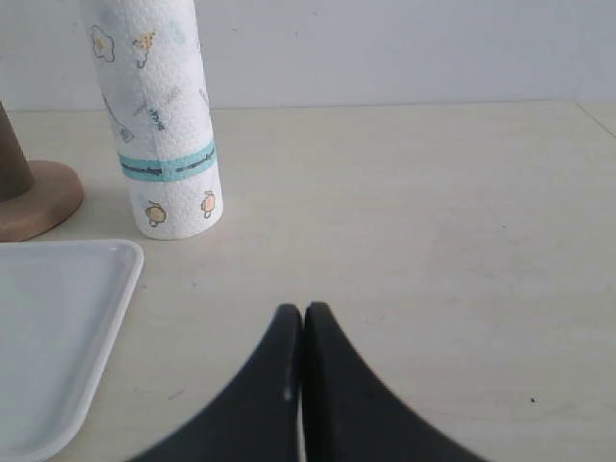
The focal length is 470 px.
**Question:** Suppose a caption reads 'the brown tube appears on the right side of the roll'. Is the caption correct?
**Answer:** No

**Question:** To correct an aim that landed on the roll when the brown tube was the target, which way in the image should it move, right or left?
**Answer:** Left

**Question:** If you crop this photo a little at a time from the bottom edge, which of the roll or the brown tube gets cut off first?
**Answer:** The brown tube

